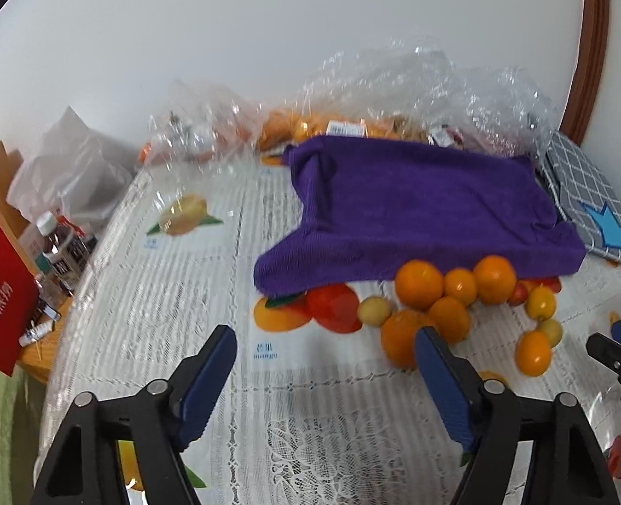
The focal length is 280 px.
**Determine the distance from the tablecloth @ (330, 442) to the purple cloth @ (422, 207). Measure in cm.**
roughly 25.9 centimeters

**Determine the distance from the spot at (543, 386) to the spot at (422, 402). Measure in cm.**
roughly 11.7 centimeters

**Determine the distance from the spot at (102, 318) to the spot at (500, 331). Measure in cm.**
roughly 35.3 centimeters

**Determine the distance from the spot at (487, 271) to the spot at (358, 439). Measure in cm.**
roughly 16.5 centimeters

